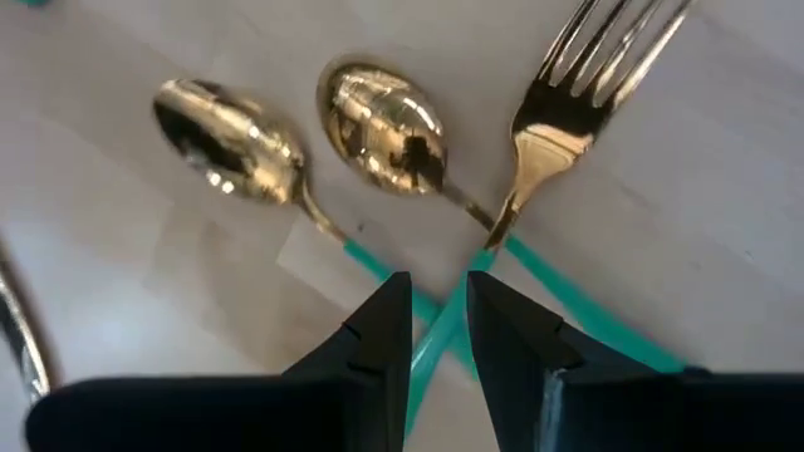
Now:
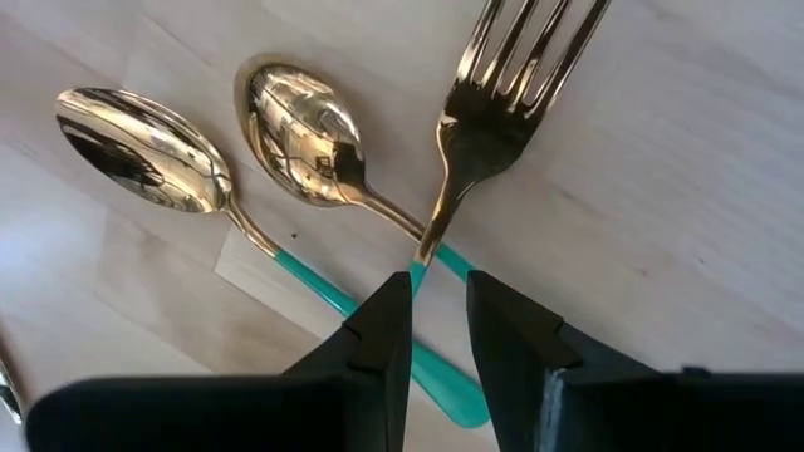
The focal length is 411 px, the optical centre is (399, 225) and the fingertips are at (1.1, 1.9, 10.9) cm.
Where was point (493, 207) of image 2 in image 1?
[561, 202]
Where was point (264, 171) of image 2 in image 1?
[342, 163]
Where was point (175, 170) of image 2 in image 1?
[256, 161]
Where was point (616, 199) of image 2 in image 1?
[675, 196]
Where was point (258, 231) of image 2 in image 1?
[327, 219]
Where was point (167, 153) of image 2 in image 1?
[251, 145]
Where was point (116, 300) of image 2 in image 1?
[169, 291]
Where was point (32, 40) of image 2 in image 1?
[125, 40]
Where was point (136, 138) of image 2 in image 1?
[225, 130]
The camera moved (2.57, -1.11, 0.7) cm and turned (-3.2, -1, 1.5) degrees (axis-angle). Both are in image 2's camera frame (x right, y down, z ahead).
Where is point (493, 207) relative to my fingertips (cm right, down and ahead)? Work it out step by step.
In image 1: (561, 202)
Lens distortion: small
Corrected for the turn = (561, 202) rotated by (3.2, 1, -1.5) degrees = (569, 174)
Parallax in x = 569 - 493 = 76 px
Pixels from centre = 569 - 399 = 170 px
Depth = (focal length * move right - pixels from centre * move ahead) / parallax = (411 * 2.57 - 170 * 0.7) / 76 = (1056.27 - 119) / 76 = 937.27 / 76 = 12.3 cm
Right of the camera = (x - centre x) * depth / focal length = (493 - 399) * 12.3 / 411 = 2.8 cm
Down from the camera = (y - centre y) * depth / focal length = (207 - 225) * 12.3 / 411 = -0.5 cm
Offset = (right, down, depth) - fingertips = (2.8, -0.5, 12.3) - (1.1, 1.9, 10.9) = (1.7, -2.4, 1.4) cm
Between the fingers? no
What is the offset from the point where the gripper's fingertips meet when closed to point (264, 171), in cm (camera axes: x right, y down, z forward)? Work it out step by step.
In image 1: (342, 163)
Lens distortion: small
Corrected for the turn = (342, 163) rotated by (3.2, 1, -1.5) degrees = (347, 141)
Parallax in x = 347 - 264 = 83 px
Pixels from centre = 347 - 399 = -52 px
Depth = (focal length * move right - pixels from centre * move ahead) / parallax = (411 * 2.57 - (-52) * 0.7) / 83 = (1056.27 - (-36.4)) / 83 = 1092.67 / 83 = 13.2 cm
Right of the camera = (x - centre x) * depth / focal length = (264 - 399) * 13.2 / 411 = -4.3 cm
Down from the camera = (y - centre y) * depth / focal length = (171 - 225) * 13.2 / 411 = -1.7 cm
Offset = (right, down, depth) - fingertips = (-4.3, -1.7, 13.2) - (1.1, 1.9, 10.9) = (-5.4, -3.6, 2.3) cm
Between the fingers? no
